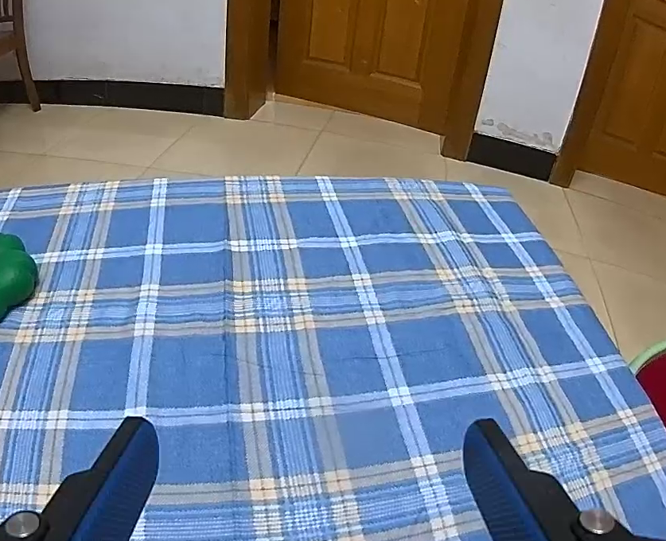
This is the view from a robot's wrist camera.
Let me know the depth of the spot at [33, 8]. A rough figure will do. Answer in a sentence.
The spot at [33, 8] lies at roughly 166cm from the camera.
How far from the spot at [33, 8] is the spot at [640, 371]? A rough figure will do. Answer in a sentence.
The straight-line distance between the spot at [640, 371] and the spot at [33, 8] is 243cm.
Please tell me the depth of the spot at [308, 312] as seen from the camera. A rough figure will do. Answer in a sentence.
The distance between the lens and the spot at [308, 312] is 32cm.
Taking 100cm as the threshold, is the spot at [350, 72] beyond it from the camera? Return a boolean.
true
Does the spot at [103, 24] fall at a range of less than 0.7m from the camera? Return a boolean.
false
